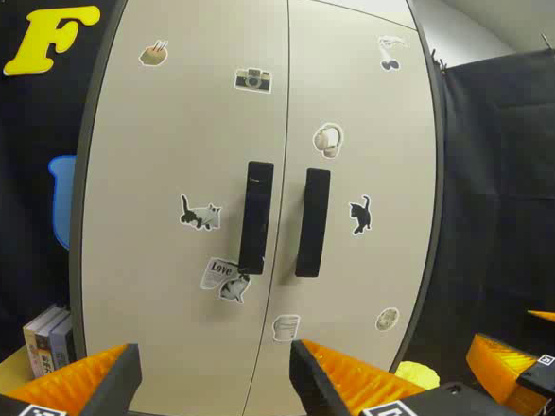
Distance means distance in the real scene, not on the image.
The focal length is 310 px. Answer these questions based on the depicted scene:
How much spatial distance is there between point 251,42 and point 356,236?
0.340 meters

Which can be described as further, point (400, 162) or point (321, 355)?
point (400, 162)

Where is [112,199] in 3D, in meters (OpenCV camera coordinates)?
(-0.199, -0.012, 0.330)

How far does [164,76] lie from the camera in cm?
34.2

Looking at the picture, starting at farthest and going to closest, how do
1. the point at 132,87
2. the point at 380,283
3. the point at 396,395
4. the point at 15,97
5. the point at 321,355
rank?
the point at 15,97
the point at 380,283
the point at 132,87
the point at 321,355
the point at 396,395

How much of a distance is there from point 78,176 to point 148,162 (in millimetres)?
96

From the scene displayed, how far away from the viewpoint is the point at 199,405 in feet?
1.214

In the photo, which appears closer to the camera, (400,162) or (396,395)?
(396,395)

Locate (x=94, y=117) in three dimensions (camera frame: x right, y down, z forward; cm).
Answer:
(-22.8, -13.4, 31.8)

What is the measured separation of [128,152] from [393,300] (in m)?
0.436

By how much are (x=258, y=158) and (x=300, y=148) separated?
57mm

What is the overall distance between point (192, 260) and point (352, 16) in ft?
1.671

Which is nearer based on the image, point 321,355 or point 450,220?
point 321,355

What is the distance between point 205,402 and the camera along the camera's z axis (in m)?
0.372

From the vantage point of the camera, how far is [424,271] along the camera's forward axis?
42.0cm

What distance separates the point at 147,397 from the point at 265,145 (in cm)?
46.2

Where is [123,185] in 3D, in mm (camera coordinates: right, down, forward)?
(-186, -31, 333)

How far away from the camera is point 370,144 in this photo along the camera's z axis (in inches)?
16.12

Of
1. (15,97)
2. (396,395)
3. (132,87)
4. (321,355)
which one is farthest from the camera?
(15,97)

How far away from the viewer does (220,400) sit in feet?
1.238

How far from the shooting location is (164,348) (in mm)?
354

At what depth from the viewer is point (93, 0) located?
61.6 cm

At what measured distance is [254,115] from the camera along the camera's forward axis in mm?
372
